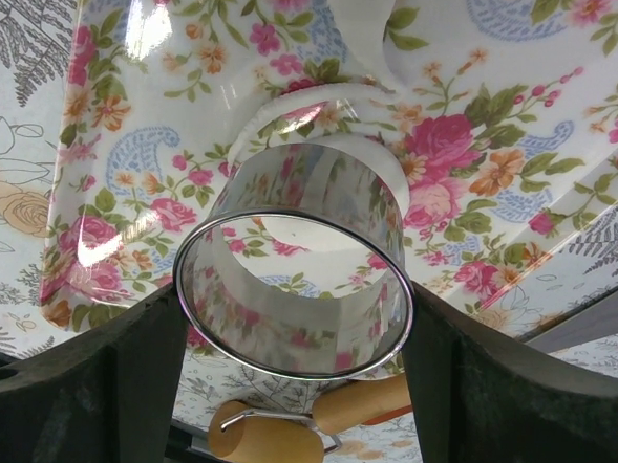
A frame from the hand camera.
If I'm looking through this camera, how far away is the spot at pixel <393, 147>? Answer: ~17.7 cm.
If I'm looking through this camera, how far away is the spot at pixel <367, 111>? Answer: ~16.4 cm.
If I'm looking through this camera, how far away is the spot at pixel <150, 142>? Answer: ~16.6 cm.
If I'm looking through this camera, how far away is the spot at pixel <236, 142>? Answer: ~16.4 cm.
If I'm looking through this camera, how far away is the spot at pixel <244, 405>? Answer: ~33.4 cm.
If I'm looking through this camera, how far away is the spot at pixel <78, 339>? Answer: ~9.3 cm.
